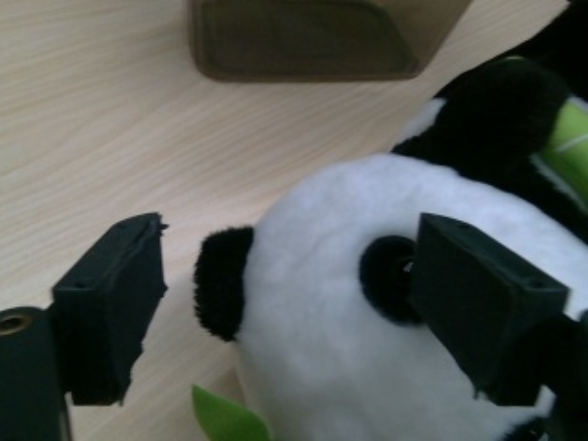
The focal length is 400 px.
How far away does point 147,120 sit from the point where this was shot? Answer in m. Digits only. 0.261
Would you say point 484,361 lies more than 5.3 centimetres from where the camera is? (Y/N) Y
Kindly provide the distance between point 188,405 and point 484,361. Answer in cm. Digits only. 14.0
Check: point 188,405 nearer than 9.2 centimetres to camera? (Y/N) N
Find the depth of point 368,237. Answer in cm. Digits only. 12.9
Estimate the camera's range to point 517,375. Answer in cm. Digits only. 7.2
